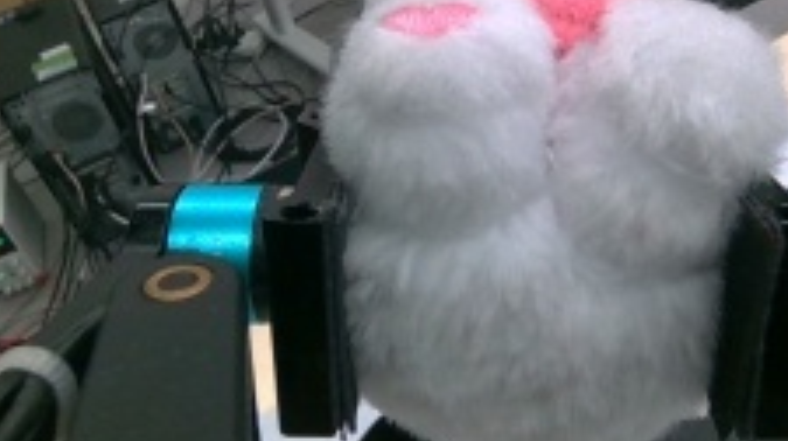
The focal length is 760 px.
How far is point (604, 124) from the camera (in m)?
0.08
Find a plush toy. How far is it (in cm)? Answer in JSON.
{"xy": [558, 110], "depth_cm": 8.4}
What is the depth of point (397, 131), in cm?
8.0
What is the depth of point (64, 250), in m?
1.47
